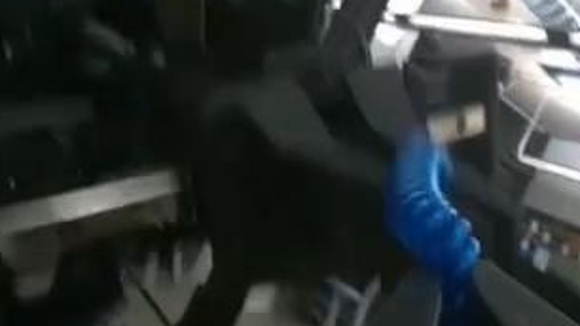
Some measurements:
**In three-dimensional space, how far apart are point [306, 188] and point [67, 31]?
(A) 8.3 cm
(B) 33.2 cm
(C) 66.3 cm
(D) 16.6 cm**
D

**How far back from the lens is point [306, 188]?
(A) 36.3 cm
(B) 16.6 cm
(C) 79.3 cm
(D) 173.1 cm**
B

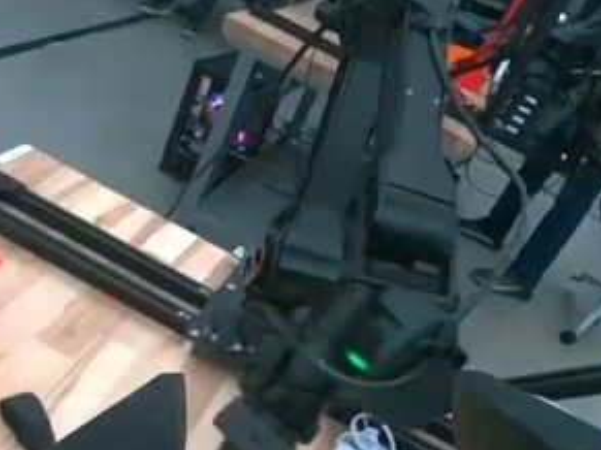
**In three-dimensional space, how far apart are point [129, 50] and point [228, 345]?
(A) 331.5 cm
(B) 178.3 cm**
A

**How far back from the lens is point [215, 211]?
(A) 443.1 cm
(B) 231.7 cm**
B

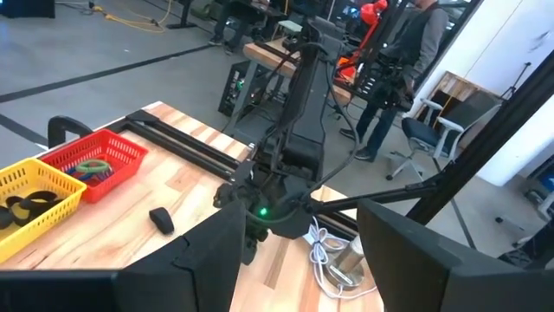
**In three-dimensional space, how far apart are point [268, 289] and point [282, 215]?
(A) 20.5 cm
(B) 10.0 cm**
A

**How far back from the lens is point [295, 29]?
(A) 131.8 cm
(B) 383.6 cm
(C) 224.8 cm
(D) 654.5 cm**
C

